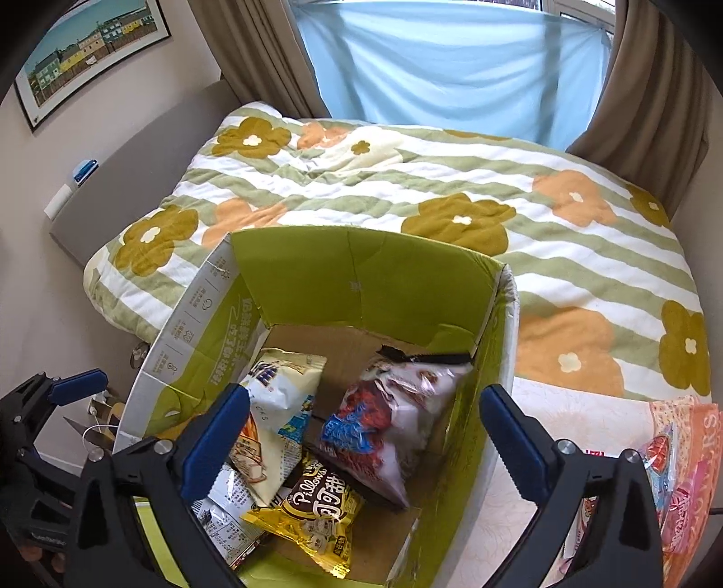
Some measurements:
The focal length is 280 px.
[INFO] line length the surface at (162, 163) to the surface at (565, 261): 46.8 inches
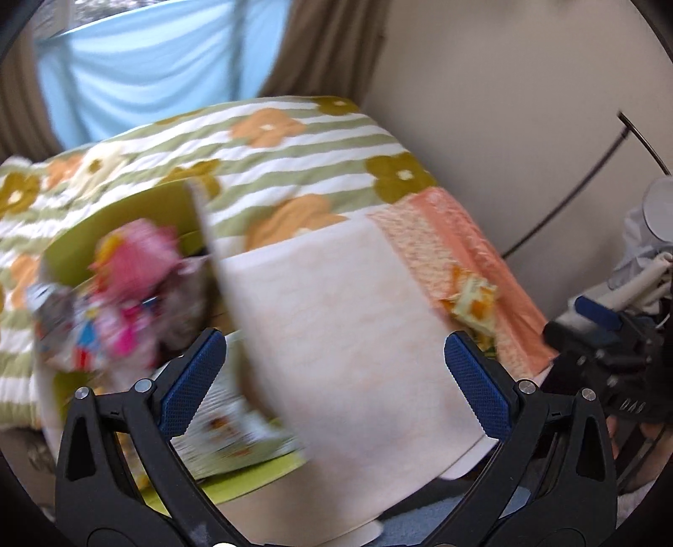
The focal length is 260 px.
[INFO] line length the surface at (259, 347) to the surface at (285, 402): 2.8 inches
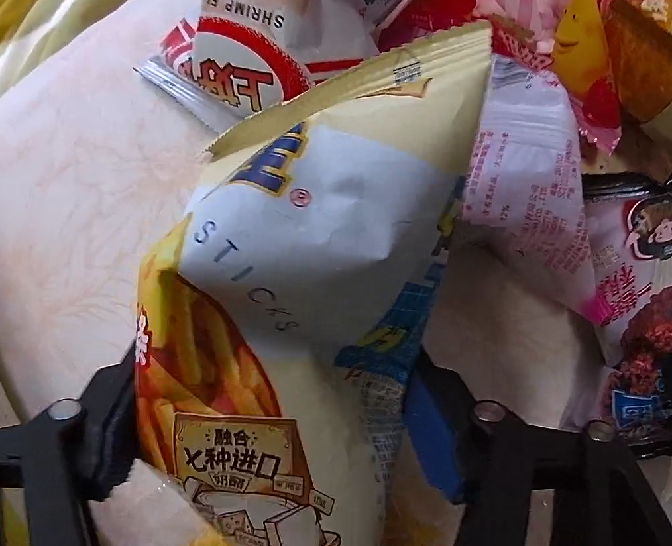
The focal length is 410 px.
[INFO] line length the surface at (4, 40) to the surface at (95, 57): 14.5 inches
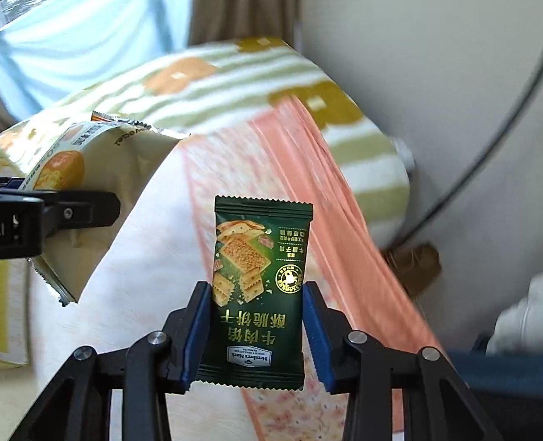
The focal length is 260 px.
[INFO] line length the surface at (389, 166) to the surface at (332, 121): 6.8 inches
